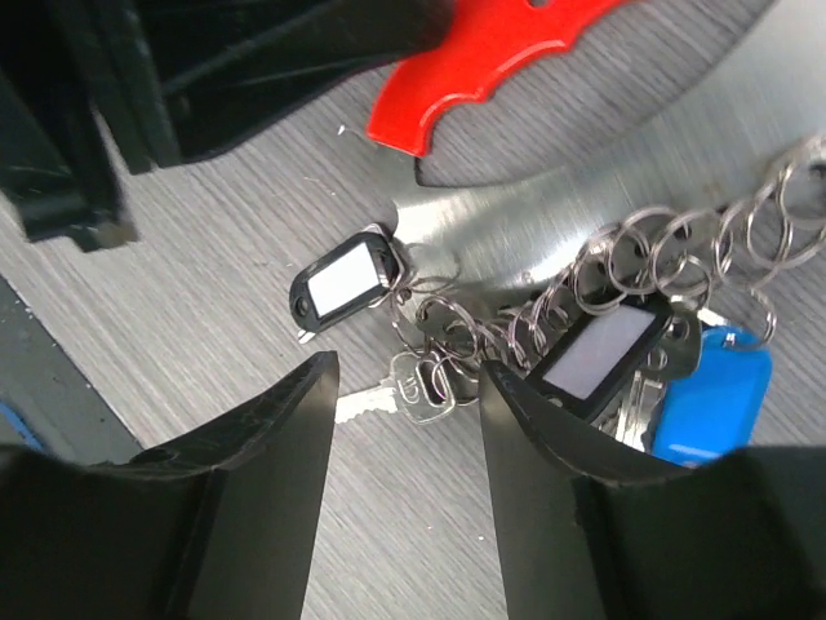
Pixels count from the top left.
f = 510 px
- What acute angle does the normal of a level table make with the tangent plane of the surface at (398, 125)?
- roughly 84°
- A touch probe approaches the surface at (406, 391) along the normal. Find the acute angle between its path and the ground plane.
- roughly 89°
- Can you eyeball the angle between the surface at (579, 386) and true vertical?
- roughly 32°
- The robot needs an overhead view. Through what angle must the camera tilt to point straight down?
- roughly 25°
